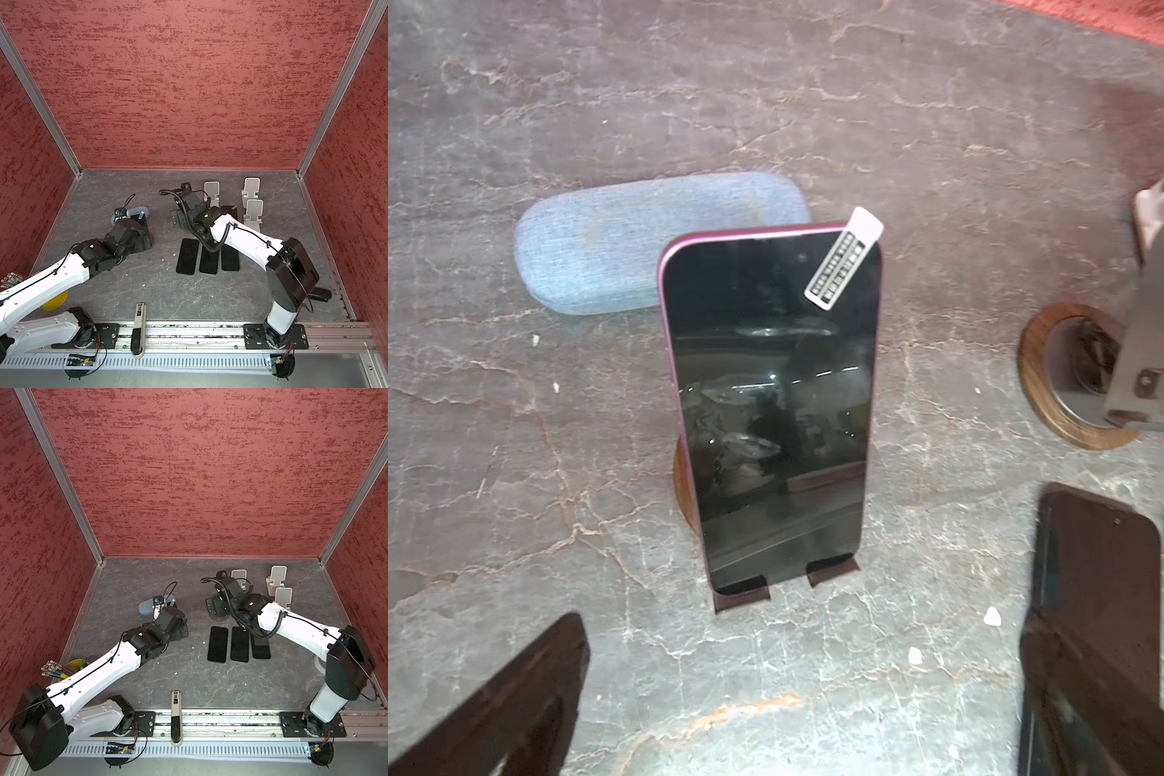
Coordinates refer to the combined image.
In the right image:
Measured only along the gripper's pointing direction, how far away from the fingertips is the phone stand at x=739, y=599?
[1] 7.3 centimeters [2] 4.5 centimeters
[1]

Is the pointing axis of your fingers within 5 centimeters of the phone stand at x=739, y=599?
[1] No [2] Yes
[1]

